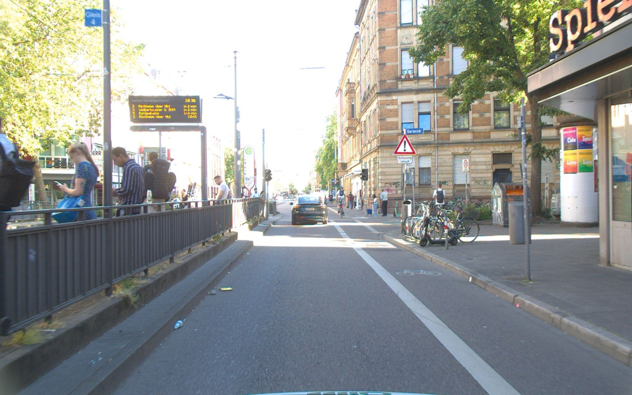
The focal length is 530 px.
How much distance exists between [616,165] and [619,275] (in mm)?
2067

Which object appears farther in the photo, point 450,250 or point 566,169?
point 566,169

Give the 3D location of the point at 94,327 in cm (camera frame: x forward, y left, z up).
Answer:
(494, 211, -118)

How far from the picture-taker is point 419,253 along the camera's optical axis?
14.1 m

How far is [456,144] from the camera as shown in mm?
37527

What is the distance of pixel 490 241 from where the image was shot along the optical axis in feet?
50.6

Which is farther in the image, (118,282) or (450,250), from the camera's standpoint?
(450,250)

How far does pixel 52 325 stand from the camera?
4482 millimetres

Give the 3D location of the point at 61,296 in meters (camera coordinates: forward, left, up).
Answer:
(4.70, 2.29, -0.86)

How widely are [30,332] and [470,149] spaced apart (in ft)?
118

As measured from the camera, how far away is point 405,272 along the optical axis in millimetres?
10567

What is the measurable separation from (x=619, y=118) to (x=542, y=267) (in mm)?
2954

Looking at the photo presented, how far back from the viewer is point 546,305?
22.6ft

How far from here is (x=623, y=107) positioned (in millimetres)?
9742

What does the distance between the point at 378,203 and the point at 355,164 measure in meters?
19.4

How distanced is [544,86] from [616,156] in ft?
5.79

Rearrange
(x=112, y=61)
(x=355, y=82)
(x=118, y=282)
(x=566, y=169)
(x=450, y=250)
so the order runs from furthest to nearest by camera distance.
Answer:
1. (x=355, y=82)
2. (x=566, y=169)
3. (x=450, y=250)
4. (x=112, y=61)
5. (x=118, y=282)

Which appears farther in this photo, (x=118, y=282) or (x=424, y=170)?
(x=424, y=170)

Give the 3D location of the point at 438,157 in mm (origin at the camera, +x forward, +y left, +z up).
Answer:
(37933, -8370, 2501)

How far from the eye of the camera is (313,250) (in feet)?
49.5

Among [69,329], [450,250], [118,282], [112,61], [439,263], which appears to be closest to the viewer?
[69,329]

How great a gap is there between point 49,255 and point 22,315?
0.64 metres

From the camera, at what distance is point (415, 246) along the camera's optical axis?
14858mm
